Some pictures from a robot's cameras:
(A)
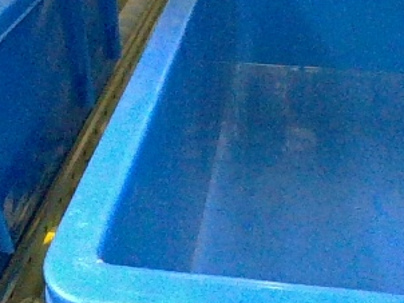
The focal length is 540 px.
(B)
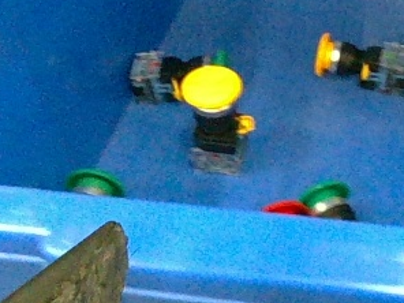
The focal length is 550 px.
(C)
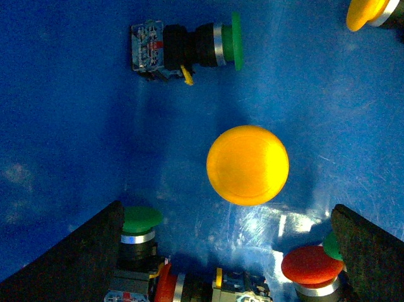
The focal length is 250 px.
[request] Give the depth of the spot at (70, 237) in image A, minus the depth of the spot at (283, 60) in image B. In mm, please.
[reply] -318 mm
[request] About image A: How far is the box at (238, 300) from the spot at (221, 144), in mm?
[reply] about 369 mm
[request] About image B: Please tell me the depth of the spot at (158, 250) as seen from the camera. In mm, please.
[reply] about 153 mm
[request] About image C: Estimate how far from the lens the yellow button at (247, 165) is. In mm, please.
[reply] about 113 mm
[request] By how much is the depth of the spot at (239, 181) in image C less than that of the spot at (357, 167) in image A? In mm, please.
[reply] 374 mm
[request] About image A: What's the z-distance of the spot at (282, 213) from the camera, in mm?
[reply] about 442 mm
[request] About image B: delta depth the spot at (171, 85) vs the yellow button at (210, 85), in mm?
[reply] about 76 mm
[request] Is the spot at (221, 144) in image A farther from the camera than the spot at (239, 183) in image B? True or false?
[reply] true
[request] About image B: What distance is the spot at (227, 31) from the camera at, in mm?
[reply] about 534 mm
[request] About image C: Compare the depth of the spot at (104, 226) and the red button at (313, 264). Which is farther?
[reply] the red button at (313, 264)
